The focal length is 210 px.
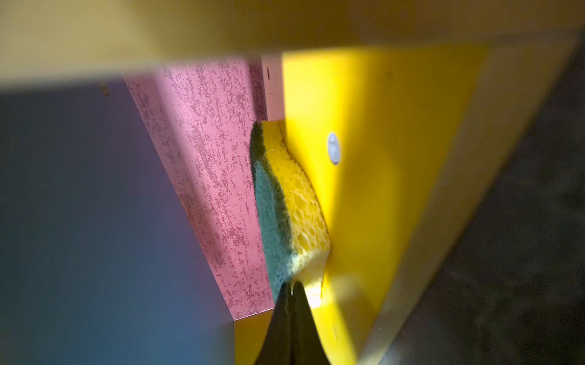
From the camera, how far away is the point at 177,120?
1.108 feet

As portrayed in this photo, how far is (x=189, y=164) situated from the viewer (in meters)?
0.383

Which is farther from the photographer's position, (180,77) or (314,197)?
(180,77)

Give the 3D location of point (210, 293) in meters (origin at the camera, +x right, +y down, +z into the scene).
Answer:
(-0.116, 0.164, 0.310)

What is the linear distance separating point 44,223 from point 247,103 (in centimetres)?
29.7

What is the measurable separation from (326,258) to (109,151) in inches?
6.13

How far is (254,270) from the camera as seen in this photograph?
61.4 cm

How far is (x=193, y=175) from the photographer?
0.397m

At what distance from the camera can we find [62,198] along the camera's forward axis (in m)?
0.100

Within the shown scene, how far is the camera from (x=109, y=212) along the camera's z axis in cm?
13.0

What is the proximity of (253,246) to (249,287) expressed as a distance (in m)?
0.189

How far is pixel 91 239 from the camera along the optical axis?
11.3 cm

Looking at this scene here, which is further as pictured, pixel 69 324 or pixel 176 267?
pixel 176 267

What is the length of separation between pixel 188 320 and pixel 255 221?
0.296 metres

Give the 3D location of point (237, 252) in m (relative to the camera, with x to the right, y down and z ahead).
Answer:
(-0.135, 0.187, 0.549)

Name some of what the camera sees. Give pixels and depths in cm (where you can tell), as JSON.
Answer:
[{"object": "blurred yellowish band", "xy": [189, 29]}, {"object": "scourer", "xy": [285, 205], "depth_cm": 9.0}]

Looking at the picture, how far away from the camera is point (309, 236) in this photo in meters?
0.083

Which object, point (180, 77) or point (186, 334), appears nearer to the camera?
point (186, 334)
